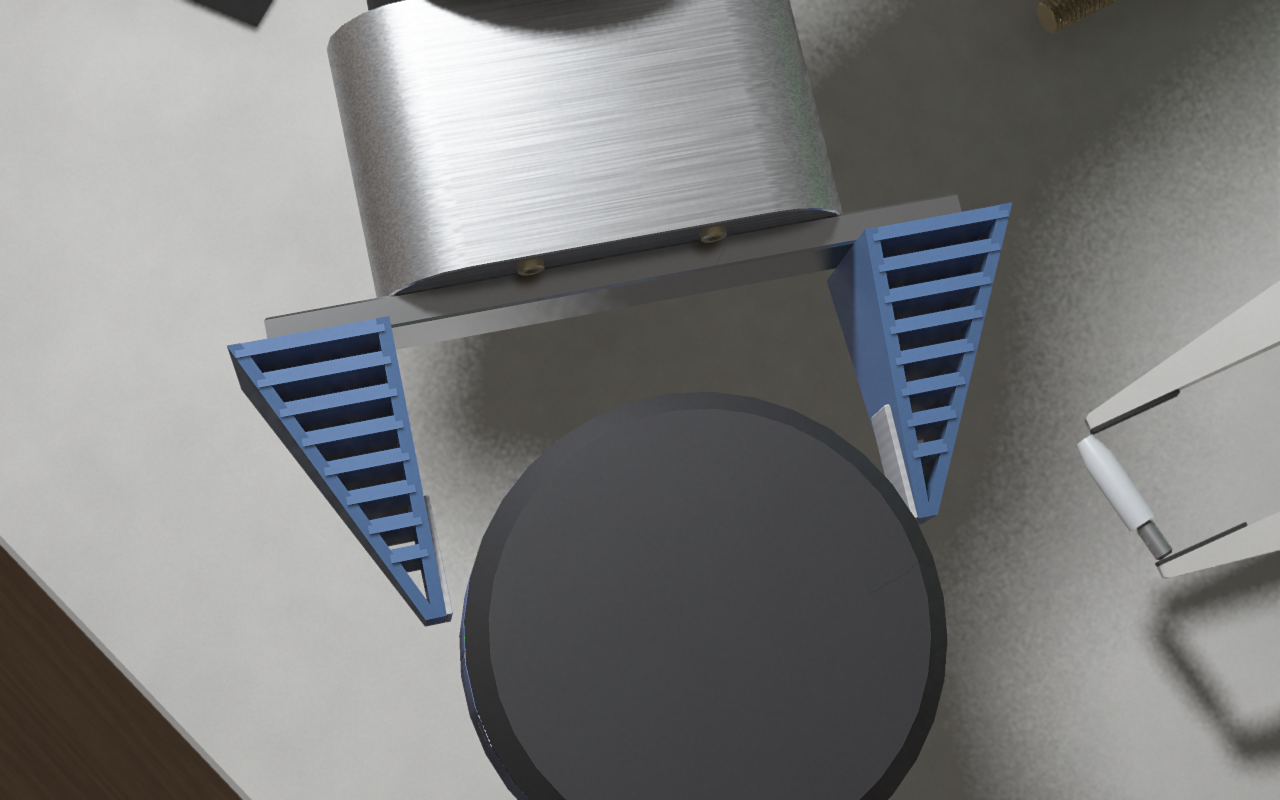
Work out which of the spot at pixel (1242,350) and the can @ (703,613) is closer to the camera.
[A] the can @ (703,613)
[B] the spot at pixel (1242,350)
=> [A] the can @ (703,613)
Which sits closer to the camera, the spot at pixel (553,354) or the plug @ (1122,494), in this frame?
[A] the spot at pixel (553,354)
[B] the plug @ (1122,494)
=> [B] the plug @ (1122,494)
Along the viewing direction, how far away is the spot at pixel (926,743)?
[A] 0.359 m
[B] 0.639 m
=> [B] 0.639 m
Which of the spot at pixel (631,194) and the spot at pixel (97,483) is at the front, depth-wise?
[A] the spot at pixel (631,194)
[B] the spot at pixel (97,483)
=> [A] the spot at pixel (631,194)
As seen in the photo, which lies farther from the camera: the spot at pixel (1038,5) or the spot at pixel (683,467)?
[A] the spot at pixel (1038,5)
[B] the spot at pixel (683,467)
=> [A] the spot at pixel (1038,5)
